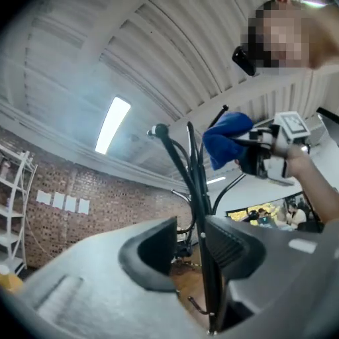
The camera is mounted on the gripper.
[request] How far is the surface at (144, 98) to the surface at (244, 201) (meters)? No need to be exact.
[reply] Around 4.20 m
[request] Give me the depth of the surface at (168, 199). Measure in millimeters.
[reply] Around 3275 mm
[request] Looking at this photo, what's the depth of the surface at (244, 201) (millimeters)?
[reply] Around 2965 mm
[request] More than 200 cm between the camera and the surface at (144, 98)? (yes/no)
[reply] No
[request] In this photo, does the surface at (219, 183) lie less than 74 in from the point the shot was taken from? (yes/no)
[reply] No
